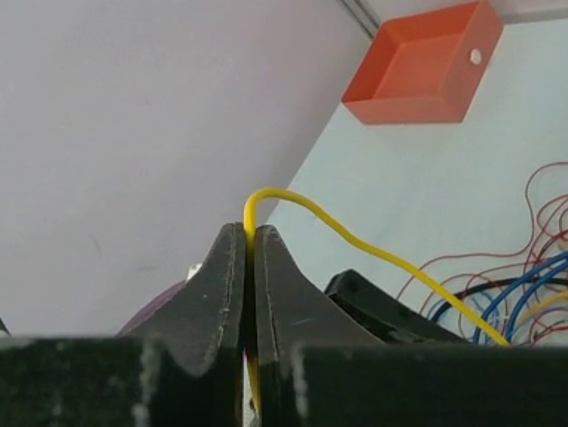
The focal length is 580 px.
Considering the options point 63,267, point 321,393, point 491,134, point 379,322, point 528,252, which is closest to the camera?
point 321,393

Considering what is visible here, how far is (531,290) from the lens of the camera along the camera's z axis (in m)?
0.56

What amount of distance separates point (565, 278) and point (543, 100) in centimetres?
25.8

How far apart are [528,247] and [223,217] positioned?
50.3 cm

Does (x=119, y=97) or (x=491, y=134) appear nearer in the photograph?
(x=491, y=134)

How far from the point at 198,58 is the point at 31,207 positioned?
340 mm

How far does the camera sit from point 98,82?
32.51 inches

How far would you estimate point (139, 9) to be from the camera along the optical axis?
0.84 meters

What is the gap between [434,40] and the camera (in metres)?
0.94

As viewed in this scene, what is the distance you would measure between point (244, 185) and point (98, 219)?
257 millimetres

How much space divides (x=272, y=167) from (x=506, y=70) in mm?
412

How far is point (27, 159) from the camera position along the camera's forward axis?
0.79 meters

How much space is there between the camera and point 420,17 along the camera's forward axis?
3.029 ft

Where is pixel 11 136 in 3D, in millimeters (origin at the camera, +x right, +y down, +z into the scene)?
(-374, -106, 771)

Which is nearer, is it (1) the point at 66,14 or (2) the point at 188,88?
(1) the point at 66,14

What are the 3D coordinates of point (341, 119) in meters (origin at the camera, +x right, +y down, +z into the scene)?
(0.098, -0.163, 1.005)

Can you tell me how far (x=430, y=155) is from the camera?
0.82 meters

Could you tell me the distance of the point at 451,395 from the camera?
3.3 cm

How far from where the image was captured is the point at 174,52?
885mm

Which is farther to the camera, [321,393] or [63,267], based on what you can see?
[63,267]

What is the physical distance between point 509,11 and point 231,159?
1.618 feet

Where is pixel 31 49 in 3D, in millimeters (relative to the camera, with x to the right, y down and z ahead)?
(-346, -224, 765)

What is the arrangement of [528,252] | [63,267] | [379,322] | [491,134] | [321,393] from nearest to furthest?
[321,393] → [379,322] → [528,252] → [491,134] → [63,267]
